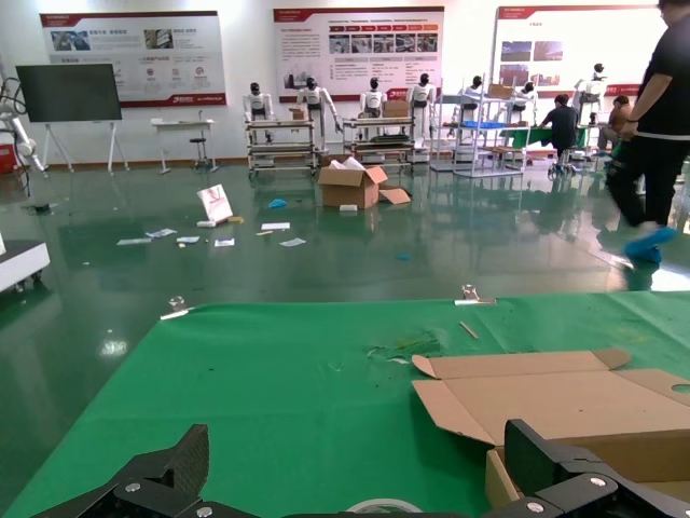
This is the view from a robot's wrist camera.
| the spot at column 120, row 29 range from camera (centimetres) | 519.0 |
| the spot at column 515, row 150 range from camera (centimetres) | 563.5 |
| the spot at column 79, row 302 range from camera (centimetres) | 230.3 |
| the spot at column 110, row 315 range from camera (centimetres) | 216.3 |
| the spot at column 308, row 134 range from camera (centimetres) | 548.2 |
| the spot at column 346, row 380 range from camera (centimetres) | 60.1 |
